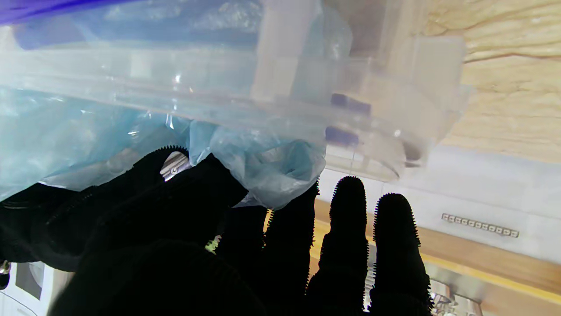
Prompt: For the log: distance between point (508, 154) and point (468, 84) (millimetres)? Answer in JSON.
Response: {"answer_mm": 204}

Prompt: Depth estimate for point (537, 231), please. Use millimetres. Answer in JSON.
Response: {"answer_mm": 276}

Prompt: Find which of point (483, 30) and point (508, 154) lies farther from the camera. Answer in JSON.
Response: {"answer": "point (508, 154)"}

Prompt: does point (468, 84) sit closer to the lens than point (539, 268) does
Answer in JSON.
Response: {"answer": true}

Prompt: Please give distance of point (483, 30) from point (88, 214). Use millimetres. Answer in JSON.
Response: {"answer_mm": 190}

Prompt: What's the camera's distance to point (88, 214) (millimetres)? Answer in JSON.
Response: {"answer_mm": 107}

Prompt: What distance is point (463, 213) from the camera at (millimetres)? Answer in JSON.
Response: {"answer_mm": 307}

